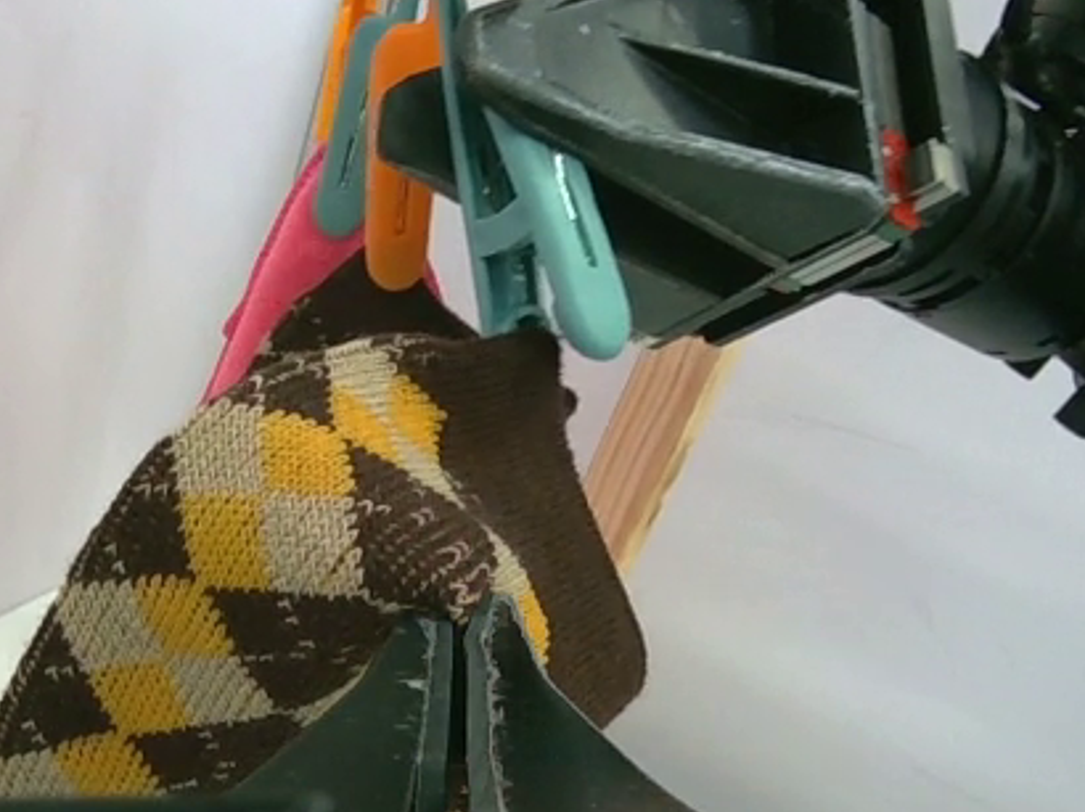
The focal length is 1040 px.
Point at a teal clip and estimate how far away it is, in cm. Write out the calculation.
Position in the image: (530, 210)
Edge pixels: (459, 186), (584, 164)
Span in pixels = √((584 − 459)² + (186 − 164)²) = 127 px
Real span ≈ 2.0 cm
Distance = focal length × real span / span in pixels = 1040 × 2.0 / 127 = 16.4 cm
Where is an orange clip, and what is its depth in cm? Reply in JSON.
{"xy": [400, 204], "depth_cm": 18.5}
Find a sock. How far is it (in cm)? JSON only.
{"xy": [382, 477], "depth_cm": 13.8}
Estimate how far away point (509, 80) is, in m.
0.154
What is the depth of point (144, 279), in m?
0.679
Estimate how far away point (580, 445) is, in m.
0.780
